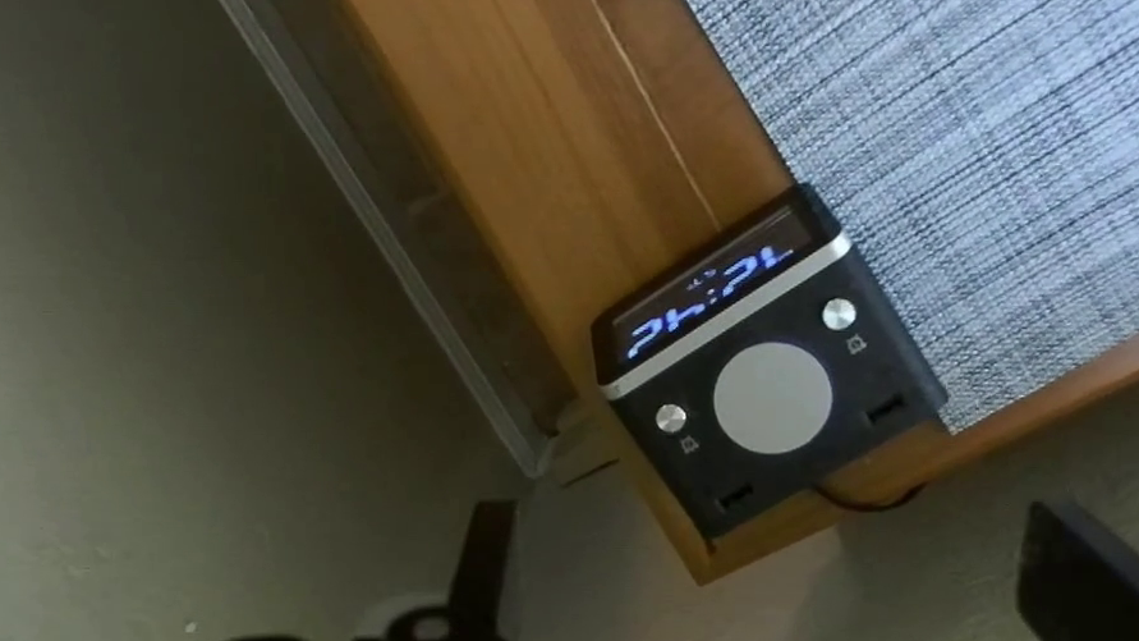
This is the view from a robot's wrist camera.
<question>In the real world, how wide is the pale round button at (771,398)?
a. 4 centimeters b. 8 centimeters</question>
<answer>a.</answer>
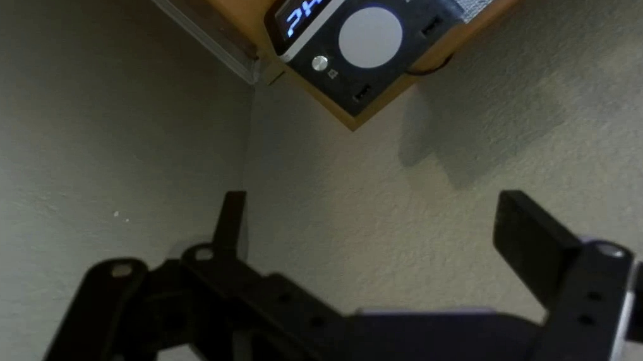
<question>In the real world, how wide is the round grey disc? Roughly is fine.</question>
<answer>4 centimeters.</answer>
